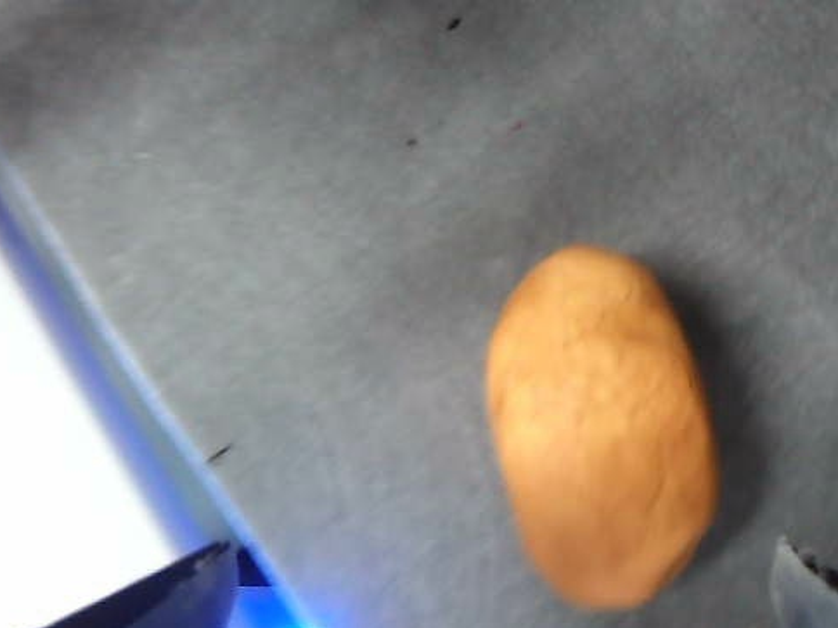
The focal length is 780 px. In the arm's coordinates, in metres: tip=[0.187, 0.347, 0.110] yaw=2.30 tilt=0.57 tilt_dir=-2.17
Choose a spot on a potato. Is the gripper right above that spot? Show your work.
Potato: at (603, 424)
Spot straight below the gripper: (555, 561)
Offset right in the image: about 0.012 m
Offset up in the image: about 0.032 m
Image right, in the arm's axes = (cos(yaw), sin(yaw)) = (cos(2.30), sin(2.30)) = (-0.666, 0.746)
Image up, in the arm's axes = (-sin(yaw), cos(yaw)) = (-0.746, -0.666)
Move = offset right * image right + offset up * image up = 0.012 * (-0.666, 0.746) + 0.032 * (-0.746, -0.666) = (-0.032, -0.012) m
Target = tip + move = (0.187, 0.347) + (-0.032, -0.012) = (0.155, 0.335) m
Distance to move = sqrt((-0.032)^2 + (-0.012)^2) = 0.034 m
Lined up (within 0.02 m)? 0.034 >= 0.02, so no
